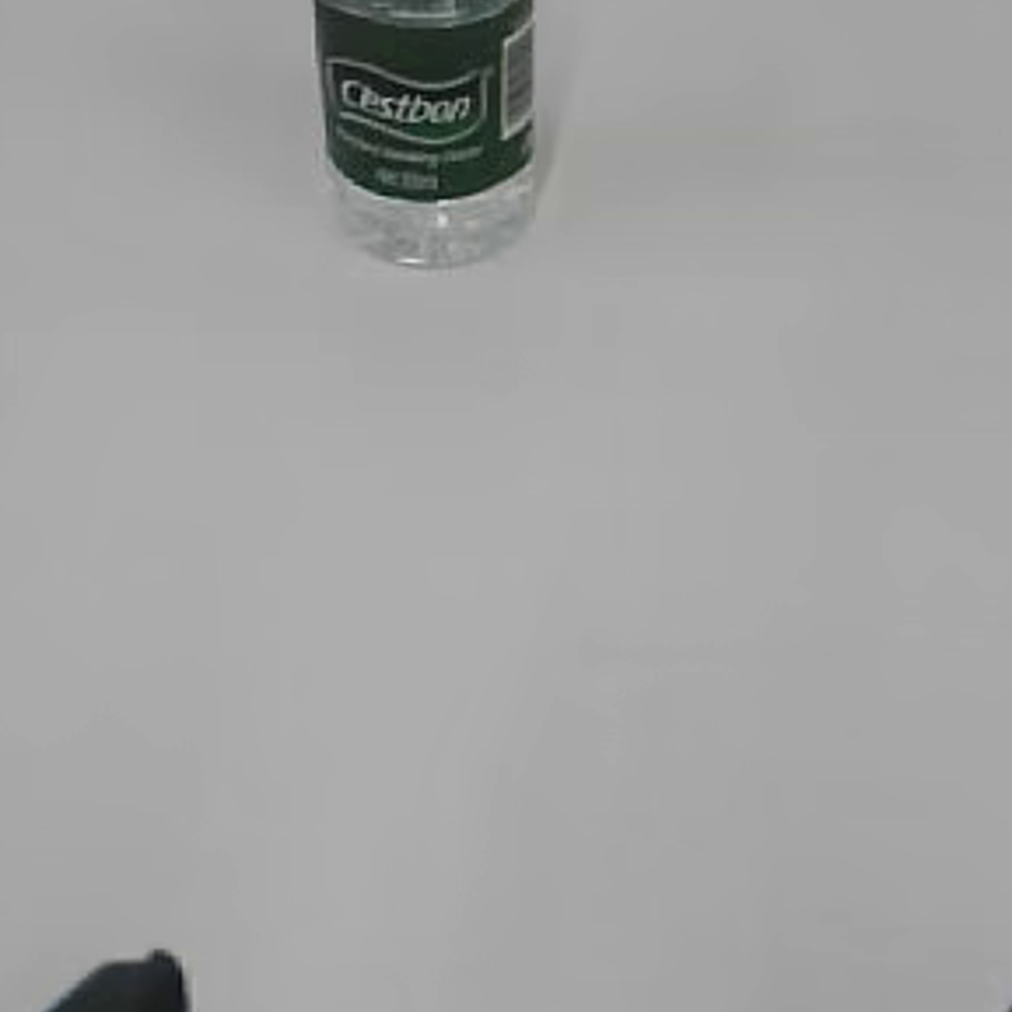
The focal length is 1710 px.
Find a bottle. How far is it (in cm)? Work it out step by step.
Location: (425, 71)
Opposite edges: (320, 77), (534, 77)
Size in pixels = 534 − 320 = 214 px
Real size ≈ 5.6 cm
Depth = focal length × real size ÷ size in pixels = 1710 × 5.6 ÷ 214 = 44.7 cm
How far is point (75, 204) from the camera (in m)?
0.507
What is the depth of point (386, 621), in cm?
41.9
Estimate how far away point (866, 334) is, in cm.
48.9
